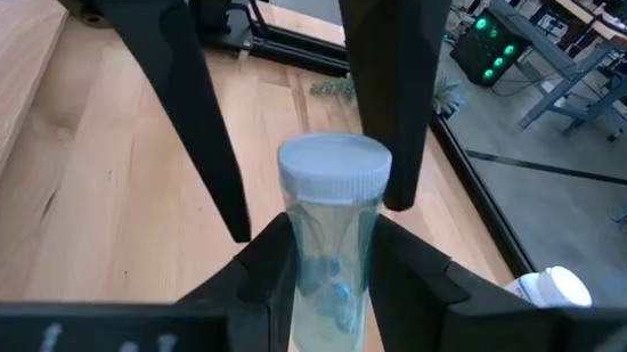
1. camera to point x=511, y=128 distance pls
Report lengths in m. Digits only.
3.02
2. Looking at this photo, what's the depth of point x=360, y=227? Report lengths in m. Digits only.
0.09
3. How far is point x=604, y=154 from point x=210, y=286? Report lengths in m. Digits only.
4.37
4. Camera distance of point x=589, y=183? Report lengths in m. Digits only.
2.93
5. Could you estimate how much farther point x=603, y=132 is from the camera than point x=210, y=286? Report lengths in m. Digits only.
3.83
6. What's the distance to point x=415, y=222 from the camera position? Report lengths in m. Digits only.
0.44
